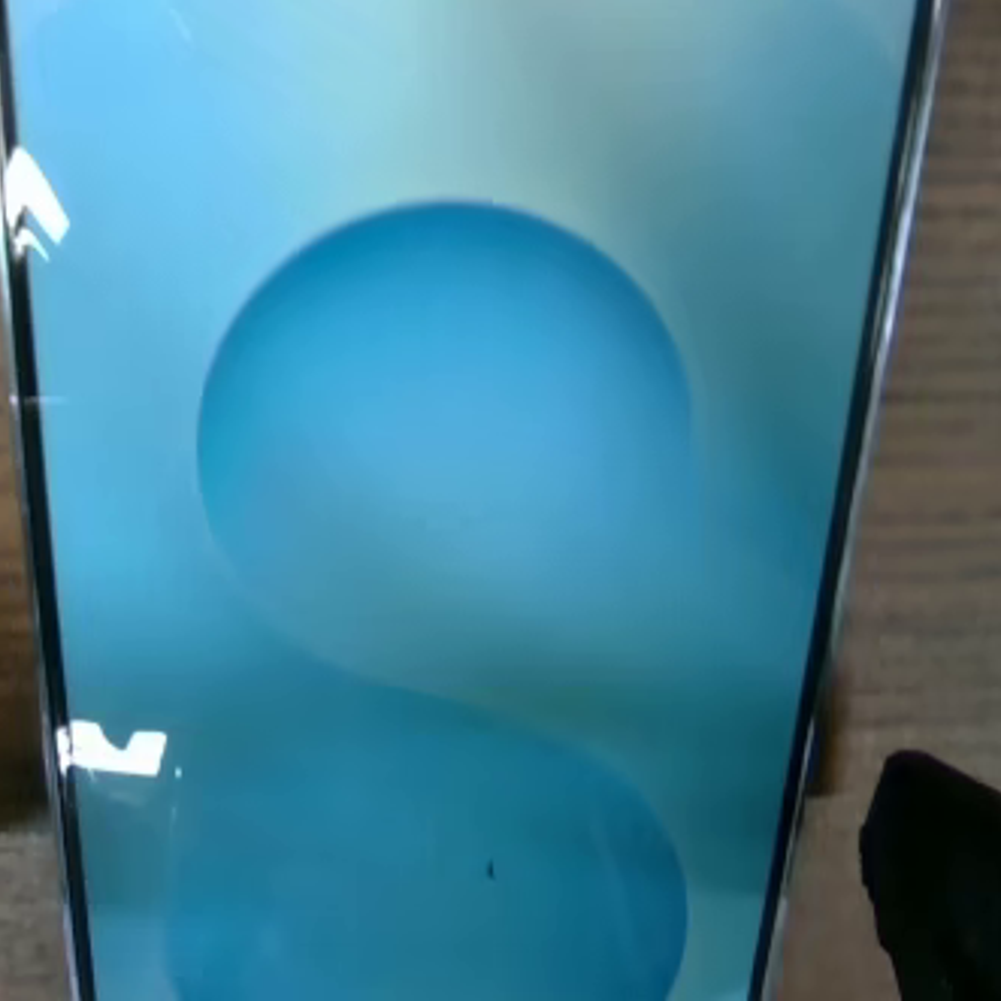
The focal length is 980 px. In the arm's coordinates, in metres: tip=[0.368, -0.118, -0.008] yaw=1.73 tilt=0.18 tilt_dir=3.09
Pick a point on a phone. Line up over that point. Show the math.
Phone: at (452, 173)
Spot straight below the gripper: (389, 805)
Gap right in the image ≈ 0.004 m
Gap up in the image ≈ 0.059 m
Image right, in the arm's axes = (cos(yaw), sin(yaw)) = (cos(1.73), sin(1.73)) = (-0.159, 0.987)
Image up, in the arm's axes = (-sin(yaw), cos(yaw)) = (-0.987, -0.159)
Move = gap right × image right + gap up × image up = 0.004 × (-0.159, 0.987) + 0.059 × (-0.987, -0.159) = (-0.059, -0.005) m
Target = tip + move = (0.368, -0.118) + (-0.059, -0.005) = (0.309, -0.123) m
Length of the move = √((-0.059)² + (-0.005)²) = 0.059 m
Already lined up (within 0.02 m)? 0.059 ≥ 0.02, so no
